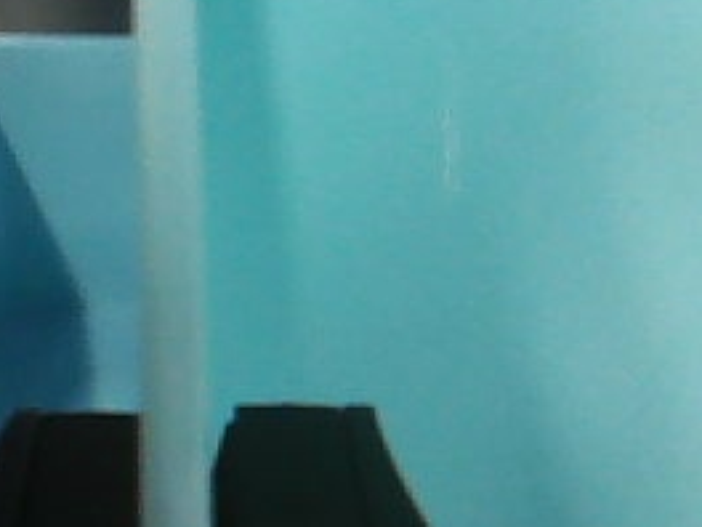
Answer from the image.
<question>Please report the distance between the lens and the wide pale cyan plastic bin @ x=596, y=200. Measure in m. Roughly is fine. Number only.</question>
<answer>0.22</answer>
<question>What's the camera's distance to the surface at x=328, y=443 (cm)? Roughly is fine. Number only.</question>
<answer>11</answer>
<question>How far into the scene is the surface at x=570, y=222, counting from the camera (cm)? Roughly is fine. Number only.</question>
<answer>21</answer>
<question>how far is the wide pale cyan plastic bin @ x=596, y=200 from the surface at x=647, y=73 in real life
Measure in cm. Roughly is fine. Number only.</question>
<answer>2</answer>
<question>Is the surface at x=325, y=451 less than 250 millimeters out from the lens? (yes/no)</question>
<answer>yes</answer>
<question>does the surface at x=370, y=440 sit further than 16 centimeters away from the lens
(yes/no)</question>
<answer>no</answer>
